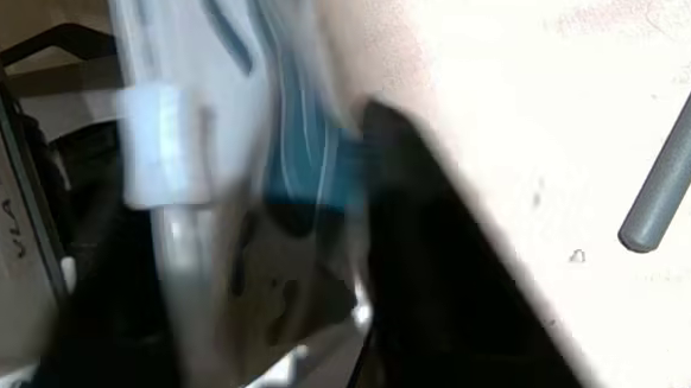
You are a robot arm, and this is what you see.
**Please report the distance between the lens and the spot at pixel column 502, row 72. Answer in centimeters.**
26.1cm.

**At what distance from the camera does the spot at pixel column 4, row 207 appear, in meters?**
0.346m.

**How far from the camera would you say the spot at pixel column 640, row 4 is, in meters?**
0.261m.

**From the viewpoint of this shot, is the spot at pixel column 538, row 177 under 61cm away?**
Yes.

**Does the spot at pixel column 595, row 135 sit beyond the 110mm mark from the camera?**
Yes.

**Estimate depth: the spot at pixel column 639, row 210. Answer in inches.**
9.9in.

